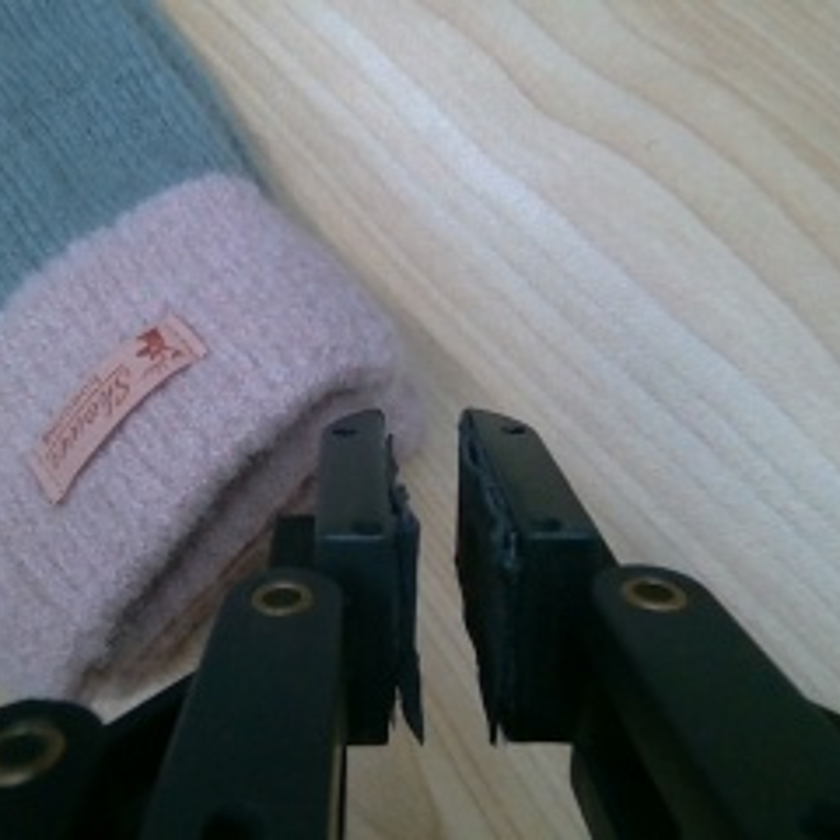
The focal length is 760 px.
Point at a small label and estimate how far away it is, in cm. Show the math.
Location: (166, 348)
Edges: (40, 473), (186, 327)
Size in pixels = √((186 - 40)² + (473 - 327)²) = 206 px
Actual size ≈ 3.5 cm
Distance = focal length × actual size / size in pixels = 760 × 3.5 / 206 = 12.9 cm
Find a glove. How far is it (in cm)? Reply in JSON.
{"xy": [12, 218], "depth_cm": 15.4}
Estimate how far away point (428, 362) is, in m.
0.15
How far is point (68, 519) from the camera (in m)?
0.13
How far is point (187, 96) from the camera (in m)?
0.16
